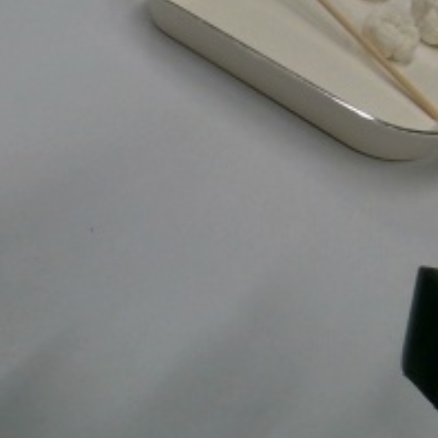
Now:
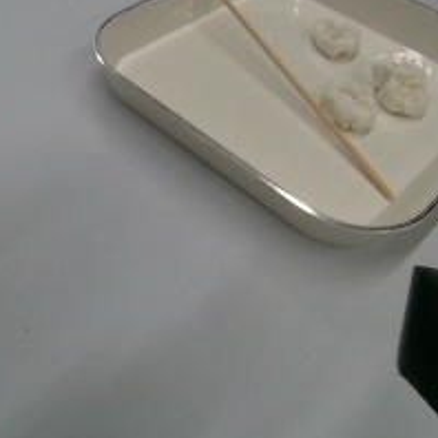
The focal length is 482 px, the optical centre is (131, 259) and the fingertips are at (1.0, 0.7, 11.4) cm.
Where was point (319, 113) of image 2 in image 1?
[362, 43]
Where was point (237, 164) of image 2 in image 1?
[292, 78]
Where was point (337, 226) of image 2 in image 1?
[395, 130]
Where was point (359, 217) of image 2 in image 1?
[414, 125]
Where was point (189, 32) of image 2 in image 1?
out of view
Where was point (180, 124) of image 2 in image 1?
[232, 44]
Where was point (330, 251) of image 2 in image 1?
[386, 165]
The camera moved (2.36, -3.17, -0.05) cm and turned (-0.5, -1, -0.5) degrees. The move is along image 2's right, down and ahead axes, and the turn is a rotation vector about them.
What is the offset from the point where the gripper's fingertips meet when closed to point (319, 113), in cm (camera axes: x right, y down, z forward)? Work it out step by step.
Same point in image 1: (362, 43)
Lens distortion: small
Corrected for the turn = (362, 43) rotated by (0.5, 1, 0.5) degrees = (375, 38)
Parallax in y = 38 - 113 = -75 px
Pixels from centre = 38 - 259 = -221 px
Depth = (focal length * move down - pixels from centre * move ahead) / parallax = (482 * (-3.17) - (-221) * (-0.05)) / (-75) = (-1527.94 - 11.05) / (-75) = -1538.99 / (-75) = 20.5 cm
Right of the camera = (x - centre x) * depth / focal length = (319 - 131) * 20.5 / 482 = 8.0 cm
Down from the camera = (y - centre y) * depth / focal length = (113 - 259) * 20.5 / 482 = -6.2 cm
From the fingertips = (right, down, depth) - fingertips = (8.0, -6.2, 20.5) - (1.0, 0.7, 11.4) = (7.0, -6.9, 9.1) cm
Between the fingers? no
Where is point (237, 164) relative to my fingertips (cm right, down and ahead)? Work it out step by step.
Same point in image 1: (292, 78)
Lens distortion: small
Corrected for the turn = (292, 78) rotated by (0.5, 1, 0.5) degrees = (304, 74)
Parallax in y = 74 - 164 = -90 px
Pixels from centre = 74 - 259 = -185 px
Depth = (focal length * move down - pixels from centre * move ahead) / parallax = (482 * (-3.17) - (-185) * (-0.05)) / (-90) = (-1527.94 - 9.25) / (-90) = -1537.19 / (-90) = 17.1 cm
Right of the camera = (x - centre x) * depth / focal length = (237 - 131) * 17.1 / 482 = 3.8 cm
Down from the camera = (y - centre y) * depth / focal length = (164 - 259) * 17.1 / 482 = -3.4 cm
From the fingertips = (right, down, depth) - fingertips = (3.8, -3.4, 17.1) - (1.0, 0.7, 11.4) = (2.8, -4.1, 5.7) cm
Between the fingers? no
